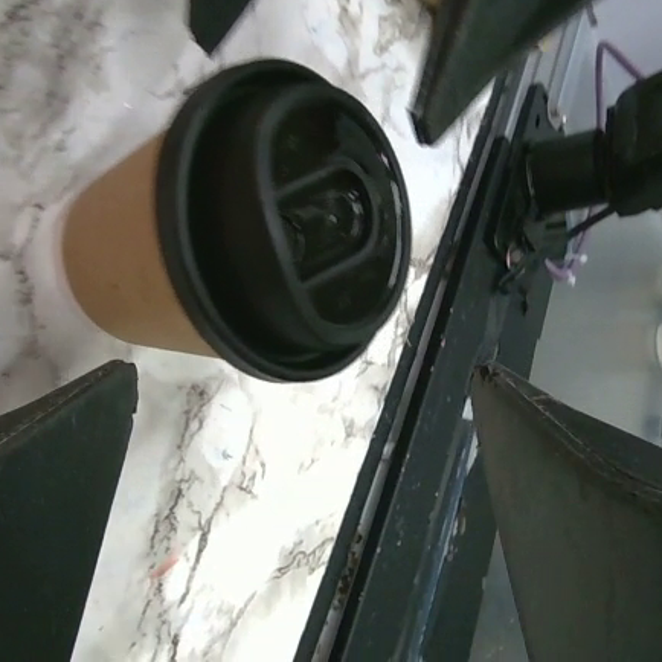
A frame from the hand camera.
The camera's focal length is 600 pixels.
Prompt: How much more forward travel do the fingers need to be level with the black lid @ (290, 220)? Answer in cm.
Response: 2.9 cm

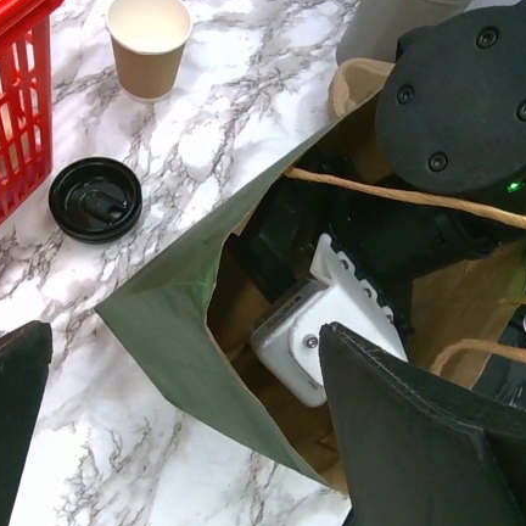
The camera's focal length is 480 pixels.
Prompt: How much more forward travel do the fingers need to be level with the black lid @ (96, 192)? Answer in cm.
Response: 29.6 cm

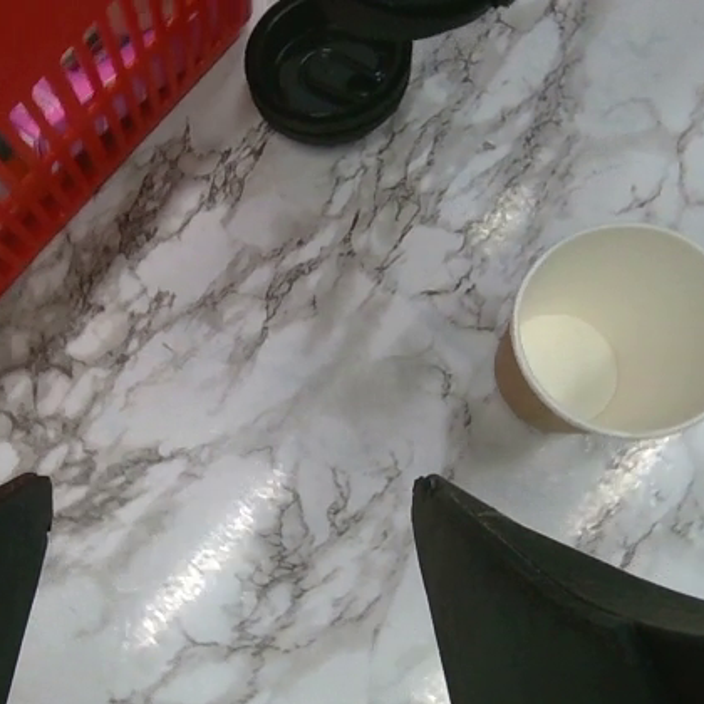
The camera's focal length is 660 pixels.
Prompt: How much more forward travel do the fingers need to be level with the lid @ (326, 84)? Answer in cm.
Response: 28.1 cm

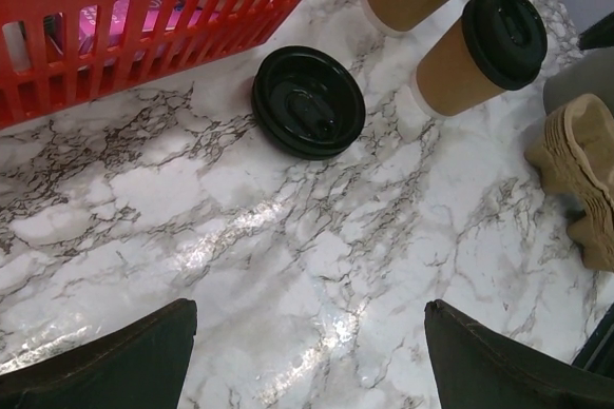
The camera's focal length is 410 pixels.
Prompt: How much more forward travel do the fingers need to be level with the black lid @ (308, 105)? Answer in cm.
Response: 22.6 cm

